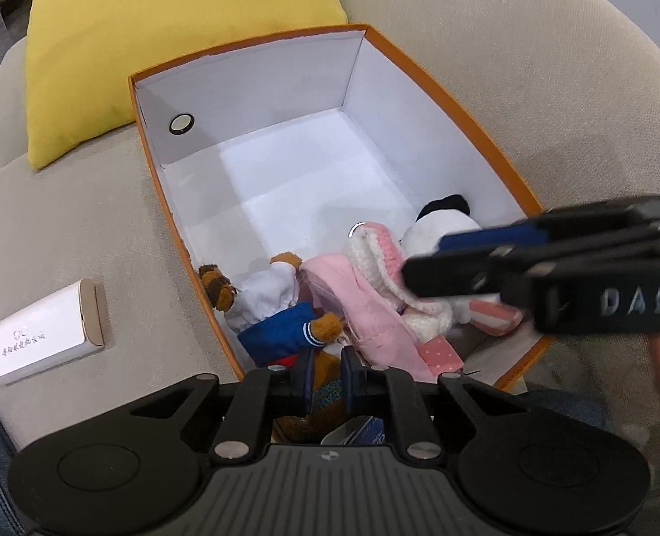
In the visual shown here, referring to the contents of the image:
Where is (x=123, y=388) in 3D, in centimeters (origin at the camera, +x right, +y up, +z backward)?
(-15.3, -8.8, -19.5)

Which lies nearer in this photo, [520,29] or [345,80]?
[520,29]

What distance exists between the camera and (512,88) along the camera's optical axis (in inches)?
8.38

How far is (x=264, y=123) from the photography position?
280 mm

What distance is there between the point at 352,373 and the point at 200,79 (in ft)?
0.775

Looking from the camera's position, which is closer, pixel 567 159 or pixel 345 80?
pixel 567 159

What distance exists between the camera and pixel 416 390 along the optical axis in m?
0.085

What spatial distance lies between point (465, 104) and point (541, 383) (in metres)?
0.277

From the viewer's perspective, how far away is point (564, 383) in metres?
0.256

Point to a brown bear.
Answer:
(279, 310)

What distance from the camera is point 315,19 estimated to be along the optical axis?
0.930 ft

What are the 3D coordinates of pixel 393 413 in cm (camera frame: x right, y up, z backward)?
(1.5, -3.5, -7.3)

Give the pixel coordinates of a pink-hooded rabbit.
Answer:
(380,303)

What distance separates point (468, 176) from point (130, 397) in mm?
304

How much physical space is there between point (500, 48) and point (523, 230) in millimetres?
203

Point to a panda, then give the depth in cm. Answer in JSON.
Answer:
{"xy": [447, 223], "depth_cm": 20.4}

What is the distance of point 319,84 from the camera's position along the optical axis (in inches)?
11.25

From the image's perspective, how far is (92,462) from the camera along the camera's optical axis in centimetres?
4.4

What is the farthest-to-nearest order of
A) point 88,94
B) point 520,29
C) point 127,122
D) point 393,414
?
1. point 127,122
2. point 88,94
3. point 520,29
4. point 393,414

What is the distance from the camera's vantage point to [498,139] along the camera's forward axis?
239 millimetres

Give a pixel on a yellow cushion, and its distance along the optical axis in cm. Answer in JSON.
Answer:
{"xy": [151, 58], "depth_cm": 23.8}

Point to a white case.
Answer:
(41, 330)

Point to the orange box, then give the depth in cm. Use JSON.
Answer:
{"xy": [444, 104], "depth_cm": 21.9}
